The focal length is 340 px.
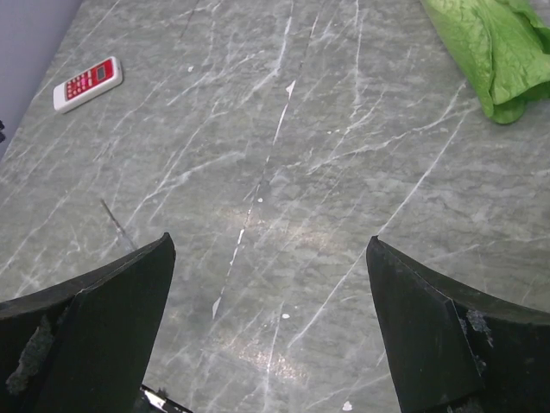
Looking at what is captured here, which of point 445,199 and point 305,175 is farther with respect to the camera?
point 305,175

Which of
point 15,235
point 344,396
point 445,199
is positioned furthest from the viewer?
point 15,235

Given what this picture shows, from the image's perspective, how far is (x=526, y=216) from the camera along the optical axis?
13.12 inches

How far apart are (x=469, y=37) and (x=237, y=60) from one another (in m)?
0.31

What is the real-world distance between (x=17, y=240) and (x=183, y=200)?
303 millimetres

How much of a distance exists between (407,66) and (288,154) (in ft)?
0.60

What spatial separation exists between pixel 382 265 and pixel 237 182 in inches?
13.30

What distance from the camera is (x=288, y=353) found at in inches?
14.47

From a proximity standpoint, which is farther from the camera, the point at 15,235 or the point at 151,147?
the point at 15,235

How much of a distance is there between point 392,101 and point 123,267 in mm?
389

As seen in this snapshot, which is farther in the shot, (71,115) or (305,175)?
(71,115)

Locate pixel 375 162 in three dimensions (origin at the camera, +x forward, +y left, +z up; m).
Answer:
(0.397, -0.118, 0.051)

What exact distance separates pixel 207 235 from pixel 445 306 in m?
0.38

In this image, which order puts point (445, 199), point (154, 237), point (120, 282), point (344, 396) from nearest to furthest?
point (120, 282)
point (344, 396)
point (445, 199)
point (154, 237)

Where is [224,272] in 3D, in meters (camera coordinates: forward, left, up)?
(0.417, 0.061, -0.081)

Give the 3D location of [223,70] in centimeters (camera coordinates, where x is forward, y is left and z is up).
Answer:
(51.0, 7.8, 20.5)

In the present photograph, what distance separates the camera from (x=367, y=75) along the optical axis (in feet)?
1.42

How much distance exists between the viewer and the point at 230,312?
1.314 ft

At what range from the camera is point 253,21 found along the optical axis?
1.706 feet

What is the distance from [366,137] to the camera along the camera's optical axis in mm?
410

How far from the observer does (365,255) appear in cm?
37.2

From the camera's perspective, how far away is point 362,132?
41.3 cm

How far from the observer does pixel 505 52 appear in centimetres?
31.5
